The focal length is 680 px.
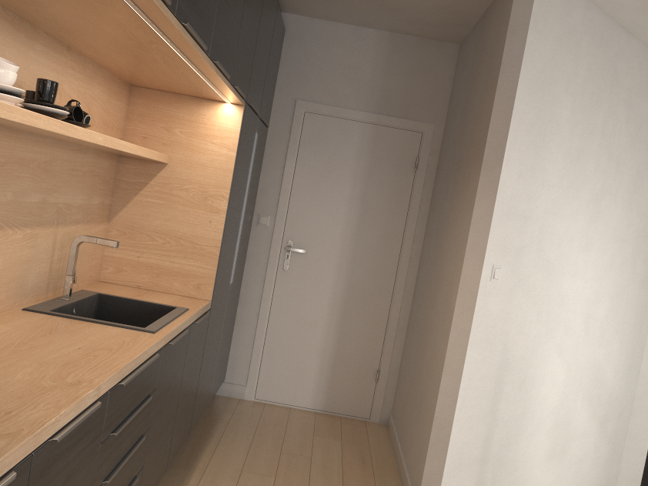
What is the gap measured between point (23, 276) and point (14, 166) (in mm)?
469

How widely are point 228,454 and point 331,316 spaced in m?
1.34

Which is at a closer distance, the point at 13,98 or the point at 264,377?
the point at 13,98

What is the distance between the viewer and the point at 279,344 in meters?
4.81

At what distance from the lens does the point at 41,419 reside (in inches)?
61.1

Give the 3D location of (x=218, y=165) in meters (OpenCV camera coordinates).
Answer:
(-0.55, -0.40, 3.53)

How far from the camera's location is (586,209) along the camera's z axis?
381 cm

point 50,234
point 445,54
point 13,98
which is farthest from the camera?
point 445,54

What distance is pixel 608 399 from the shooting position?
4.47 m

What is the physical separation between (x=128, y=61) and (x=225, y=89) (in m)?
0.46

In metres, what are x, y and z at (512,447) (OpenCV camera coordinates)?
(1.02, 1.10, 3.66)

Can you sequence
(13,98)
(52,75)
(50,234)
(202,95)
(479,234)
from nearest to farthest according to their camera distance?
(13,98) < (52,75) < (50,234) < (479,234) < (202,95)

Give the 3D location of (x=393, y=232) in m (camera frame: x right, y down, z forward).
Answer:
(0.49, -0.07, 4.76)

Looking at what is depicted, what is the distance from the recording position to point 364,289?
4785 mm

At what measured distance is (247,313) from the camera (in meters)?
4.81

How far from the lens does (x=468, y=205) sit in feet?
11.1

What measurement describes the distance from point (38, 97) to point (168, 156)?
1.32m

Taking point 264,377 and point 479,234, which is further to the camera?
point 264,377

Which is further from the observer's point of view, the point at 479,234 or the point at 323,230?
the point at 323,230

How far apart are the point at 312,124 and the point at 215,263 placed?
158 centimetres

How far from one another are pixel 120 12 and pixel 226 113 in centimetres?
157

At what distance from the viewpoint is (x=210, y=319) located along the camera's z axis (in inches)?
143

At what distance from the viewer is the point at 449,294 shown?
347cm
